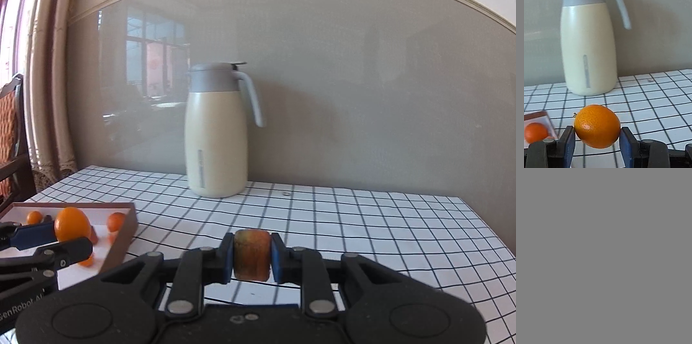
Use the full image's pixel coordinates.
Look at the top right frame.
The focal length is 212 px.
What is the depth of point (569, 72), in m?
0.518
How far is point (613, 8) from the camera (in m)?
0.571
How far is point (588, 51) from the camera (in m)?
0.479
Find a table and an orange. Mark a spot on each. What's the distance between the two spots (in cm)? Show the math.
Table: pixel (683, 112), depth: about 41.1 cm
Orange: pixel (597, 127), depth: about 14.3 cm
Difference in the image plane: about 18.0 cm
Depth difference = 41.1 - 14.3 = 26.8 cm
Distance = sqrt(difference in the image plane^2 + depth difference^2) = sqrt(18.0^2 + 26.8^2) = 32.3 cm
